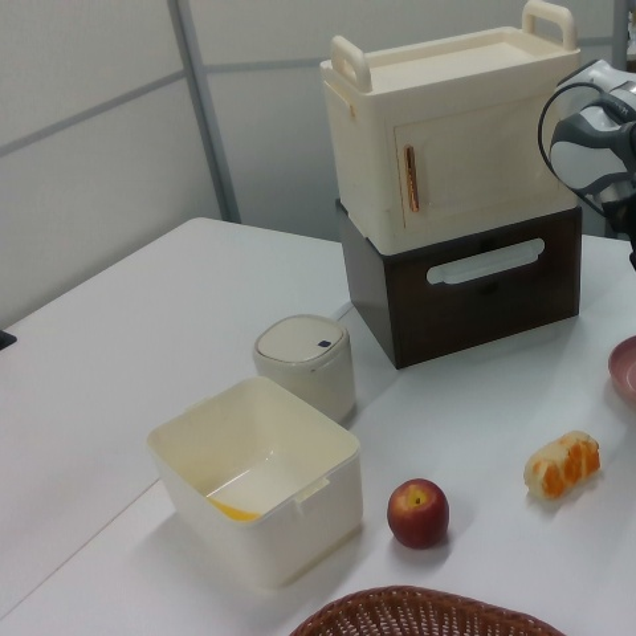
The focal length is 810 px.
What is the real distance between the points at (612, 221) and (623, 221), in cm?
1.9
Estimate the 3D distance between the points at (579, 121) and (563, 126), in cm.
2.0
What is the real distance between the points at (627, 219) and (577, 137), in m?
0.210
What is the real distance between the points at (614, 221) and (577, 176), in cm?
18.3
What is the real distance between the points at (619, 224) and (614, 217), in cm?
1.2
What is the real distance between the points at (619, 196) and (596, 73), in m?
0.174
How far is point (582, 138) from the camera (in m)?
0.963
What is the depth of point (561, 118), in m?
1.105
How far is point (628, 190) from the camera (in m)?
1.110
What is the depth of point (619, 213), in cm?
113.6
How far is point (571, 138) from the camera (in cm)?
97.6
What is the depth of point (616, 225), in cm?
115.3
